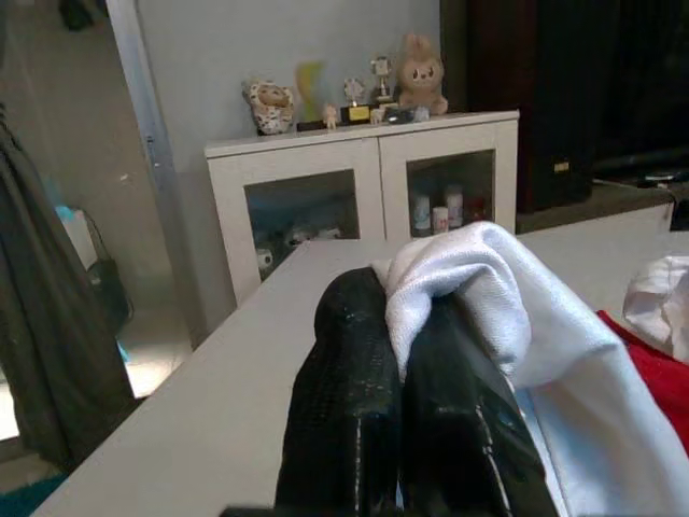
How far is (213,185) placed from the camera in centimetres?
90.3

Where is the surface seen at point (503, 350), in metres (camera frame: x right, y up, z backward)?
(0.026, -0.015, -0.072)

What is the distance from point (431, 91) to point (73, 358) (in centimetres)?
124.4

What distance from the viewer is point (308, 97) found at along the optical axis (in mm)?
1212

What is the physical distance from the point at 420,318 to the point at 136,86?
1.356 meters

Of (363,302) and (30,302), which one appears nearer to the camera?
(363,302)

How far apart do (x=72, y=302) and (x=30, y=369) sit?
20.8 centimetres

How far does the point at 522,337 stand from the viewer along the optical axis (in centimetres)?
7.3

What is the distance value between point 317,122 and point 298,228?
368 mm

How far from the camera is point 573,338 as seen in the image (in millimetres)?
86

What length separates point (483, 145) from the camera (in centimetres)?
107.6

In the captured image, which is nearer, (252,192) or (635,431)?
(635,431)

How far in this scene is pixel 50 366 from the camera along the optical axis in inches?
44.29

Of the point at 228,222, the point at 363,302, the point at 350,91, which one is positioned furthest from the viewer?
the point at 350,91

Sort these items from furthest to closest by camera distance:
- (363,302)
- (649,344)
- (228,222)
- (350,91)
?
(350,91), (228,222), (649,344), (363,302)

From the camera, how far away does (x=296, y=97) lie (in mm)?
1233

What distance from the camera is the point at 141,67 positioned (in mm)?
1169

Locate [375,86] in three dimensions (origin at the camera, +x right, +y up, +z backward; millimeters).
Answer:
(81, 522, -1316)

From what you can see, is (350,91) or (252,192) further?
(350,91)

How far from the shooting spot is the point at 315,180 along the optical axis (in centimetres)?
98.0

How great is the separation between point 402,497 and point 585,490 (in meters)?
0.058

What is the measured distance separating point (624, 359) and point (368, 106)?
1255 mm

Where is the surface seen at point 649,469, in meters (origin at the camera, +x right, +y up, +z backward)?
(0.060, -0.042, -0.087)
